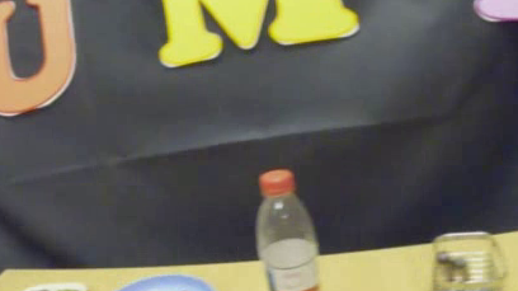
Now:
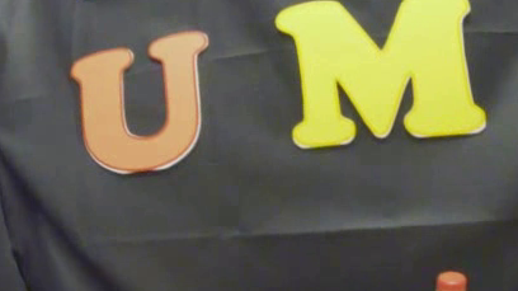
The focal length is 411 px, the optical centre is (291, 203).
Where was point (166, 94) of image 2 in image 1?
[44, 35]
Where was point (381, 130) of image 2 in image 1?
[247, 41]
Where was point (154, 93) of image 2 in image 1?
[33, 36]
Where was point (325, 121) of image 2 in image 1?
[190, 38]
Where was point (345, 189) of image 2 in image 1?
[218, 104]
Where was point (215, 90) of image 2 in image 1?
[87, 25]
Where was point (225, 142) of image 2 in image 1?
[100, 72]
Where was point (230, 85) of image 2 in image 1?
[101, 18]
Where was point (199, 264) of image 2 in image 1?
[88, 197]
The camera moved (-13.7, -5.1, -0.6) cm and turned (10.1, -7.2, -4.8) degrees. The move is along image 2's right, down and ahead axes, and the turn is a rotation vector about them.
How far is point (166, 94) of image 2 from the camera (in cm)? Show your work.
Same point in image 1: (44, 35)
Lens distortion: too large to triangulate
Depth by eye: about 78.8 cm
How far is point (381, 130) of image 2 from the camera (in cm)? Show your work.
Same point in image 1: (247, 41)
Lens distortion: too large to triangulate
Depth by eye: about 73.0 cm
